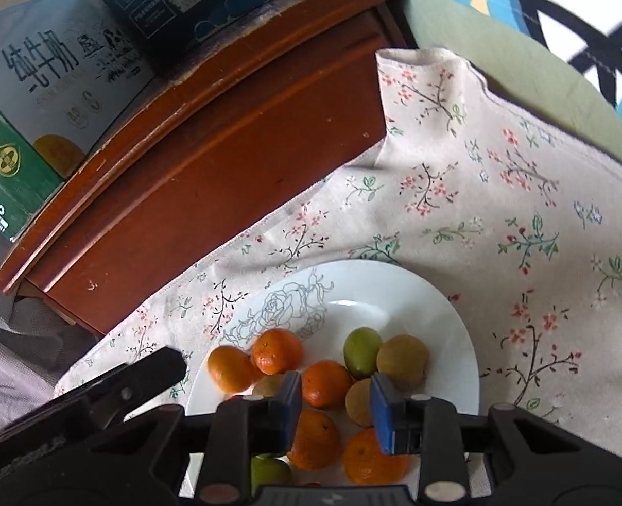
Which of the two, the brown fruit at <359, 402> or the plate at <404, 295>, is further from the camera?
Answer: The plate
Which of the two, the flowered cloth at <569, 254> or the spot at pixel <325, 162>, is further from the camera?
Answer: The spot at pixel <325, 162>
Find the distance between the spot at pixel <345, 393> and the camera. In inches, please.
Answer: About 7.8 in
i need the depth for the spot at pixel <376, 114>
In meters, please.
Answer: About 0.313 m
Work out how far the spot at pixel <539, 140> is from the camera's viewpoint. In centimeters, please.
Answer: About 15.8 cm
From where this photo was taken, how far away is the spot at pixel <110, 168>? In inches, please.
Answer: About 10.9 in
